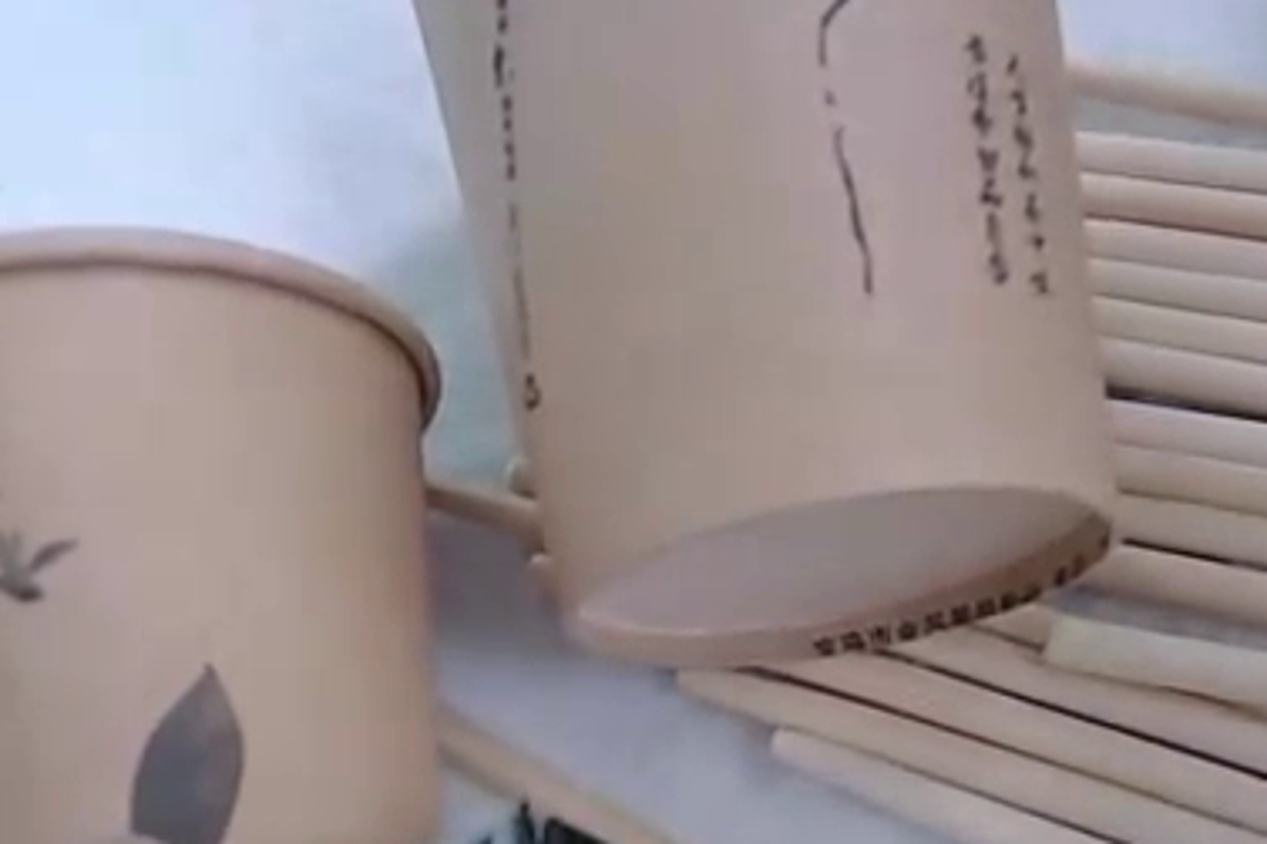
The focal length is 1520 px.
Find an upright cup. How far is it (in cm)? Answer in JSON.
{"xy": [55, 664], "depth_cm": 12.7}
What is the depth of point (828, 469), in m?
0.116
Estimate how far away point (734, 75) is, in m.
0.120
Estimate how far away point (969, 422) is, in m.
0.118
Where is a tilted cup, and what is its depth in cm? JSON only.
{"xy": [764, 196], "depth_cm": 11.9}
